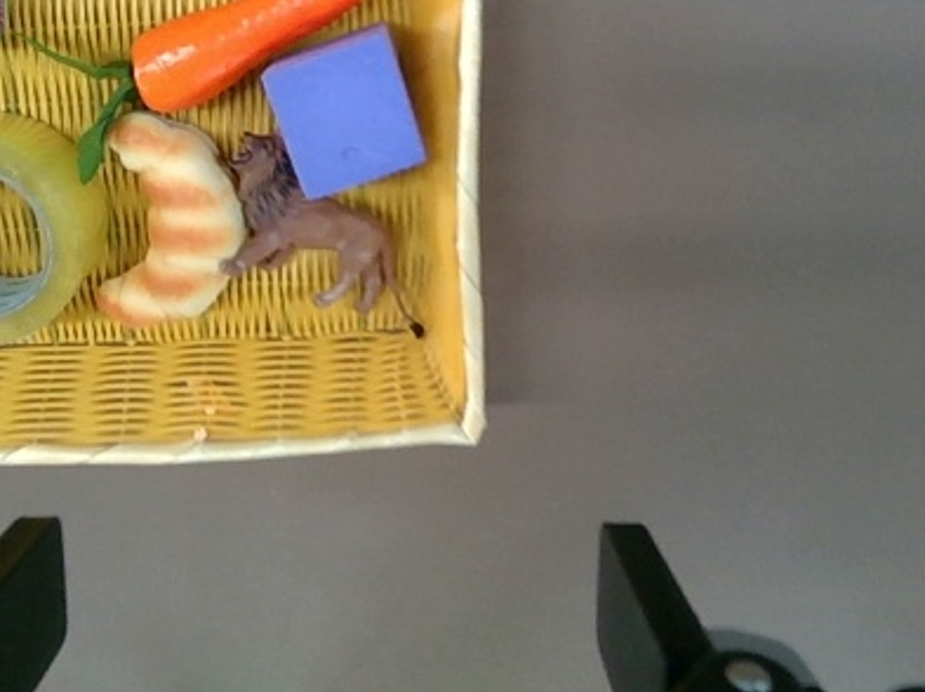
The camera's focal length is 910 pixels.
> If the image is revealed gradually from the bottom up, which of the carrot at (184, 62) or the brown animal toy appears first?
the brown animal toy
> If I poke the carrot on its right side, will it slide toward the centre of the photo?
no
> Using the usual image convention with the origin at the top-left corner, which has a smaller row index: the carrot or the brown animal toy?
the carrot
